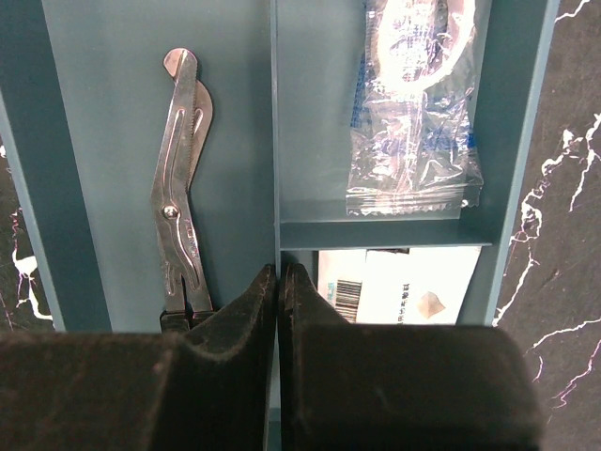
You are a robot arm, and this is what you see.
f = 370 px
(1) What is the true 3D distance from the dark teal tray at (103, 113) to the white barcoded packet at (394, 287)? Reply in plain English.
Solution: The dark teal tray at (103, 113) and the white barcoded packet at (394, 287) sit about 126 mm from each other.
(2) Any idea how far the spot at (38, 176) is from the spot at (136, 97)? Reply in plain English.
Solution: The distance separating the spot at (38, 176) and the spot at (136, 97) is roughly 41 mm.
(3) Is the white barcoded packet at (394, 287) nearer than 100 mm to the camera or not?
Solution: No
